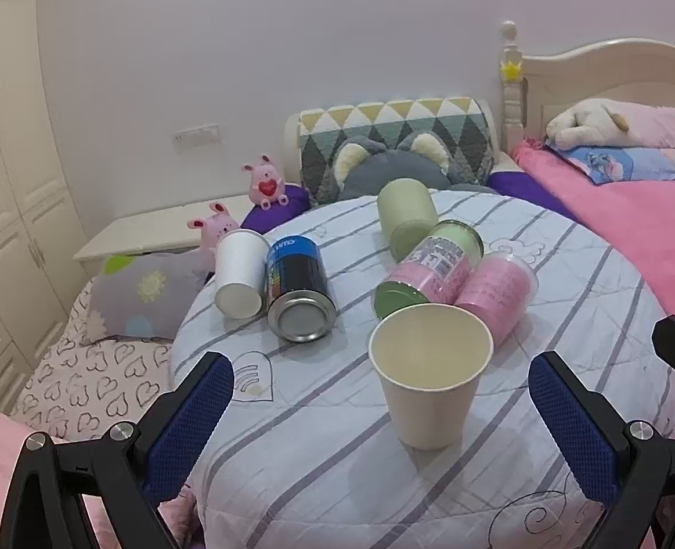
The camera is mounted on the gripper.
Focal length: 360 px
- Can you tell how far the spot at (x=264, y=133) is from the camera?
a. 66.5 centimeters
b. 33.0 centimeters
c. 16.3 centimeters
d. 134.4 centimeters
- d. 134.4 centimeters
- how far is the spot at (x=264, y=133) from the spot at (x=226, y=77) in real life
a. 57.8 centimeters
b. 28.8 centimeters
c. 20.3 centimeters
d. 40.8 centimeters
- b. 28.8 centimeters
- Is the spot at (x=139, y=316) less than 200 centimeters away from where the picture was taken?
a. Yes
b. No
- a. Yes
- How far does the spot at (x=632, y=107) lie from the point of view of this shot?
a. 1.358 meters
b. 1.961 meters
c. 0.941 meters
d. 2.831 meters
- c. 0.941 meters
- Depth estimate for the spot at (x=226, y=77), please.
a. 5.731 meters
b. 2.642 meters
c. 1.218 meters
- c. 1.218 meters
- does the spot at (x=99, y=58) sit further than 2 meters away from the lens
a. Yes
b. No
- b. No
